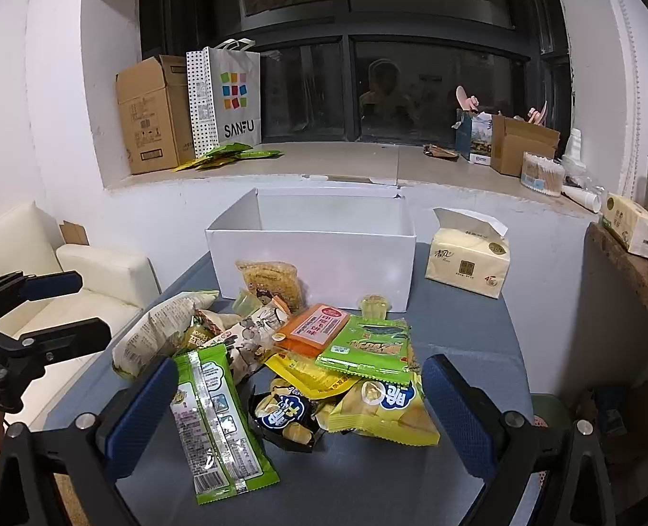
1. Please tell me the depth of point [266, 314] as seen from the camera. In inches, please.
13.6 in.
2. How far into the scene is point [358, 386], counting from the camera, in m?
0.233 m.
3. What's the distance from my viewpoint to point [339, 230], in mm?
576 mm.
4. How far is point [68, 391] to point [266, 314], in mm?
313 mm.
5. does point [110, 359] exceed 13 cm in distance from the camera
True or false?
True.
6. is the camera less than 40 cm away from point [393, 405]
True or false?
True.
